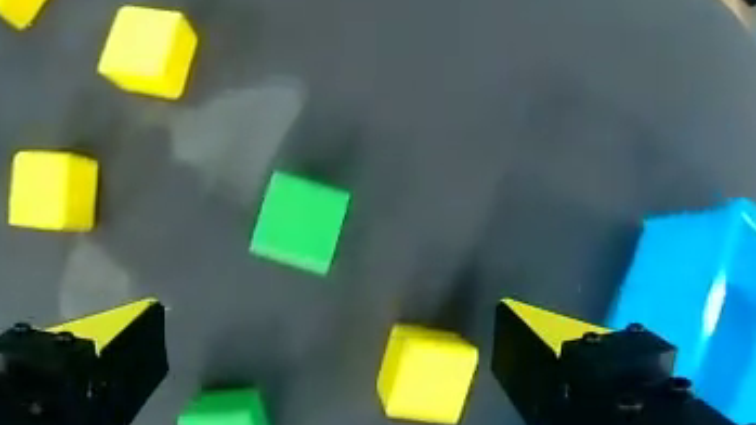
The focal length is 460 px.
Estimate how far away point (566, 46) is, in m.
0.21
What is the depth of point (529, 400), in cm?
8.4
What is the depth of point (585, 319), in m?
0.19
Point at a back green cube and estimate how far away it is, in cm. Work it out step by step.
Position in the image: (302, 222)
Edge pixels: (285, 265), (313, 181)
Size in the image = √((313 - 285)² + (265 - 181)²) = 89 px
Physical size ≈ 3.2 cm
Depth = focal length × physical size / size in the image = 460 × 3.2 / 89 = 16.5 cm
